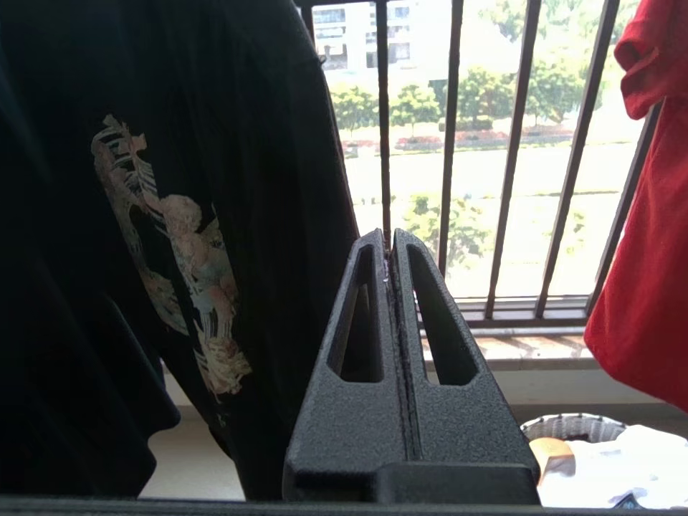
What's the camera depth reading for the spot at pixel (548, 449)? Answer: 83.3 centimetres
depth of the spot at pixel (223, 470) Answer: 99.1 centimetres
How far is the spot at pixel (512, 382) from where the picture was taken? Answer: 100.7 centimetres
